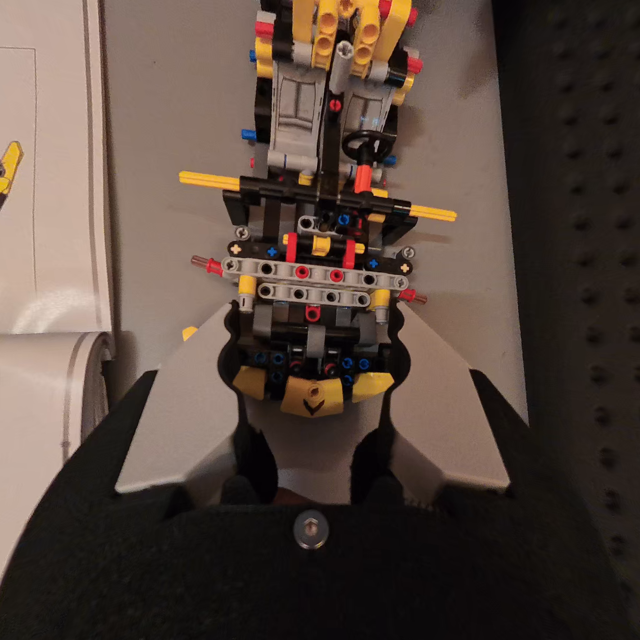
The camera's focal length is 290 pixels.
dist the long studless-beam lego chassis at (320, 205) to the smooth grey table at (174, 131):
102 millimetres
range to the long studless-beam lego chassis at (320, 205):
127 millimetres
the smooth grey table at (174, 131) distance from lens:
160 millimetres
point (496, 537) depth from viewpoint:
51 millimetres
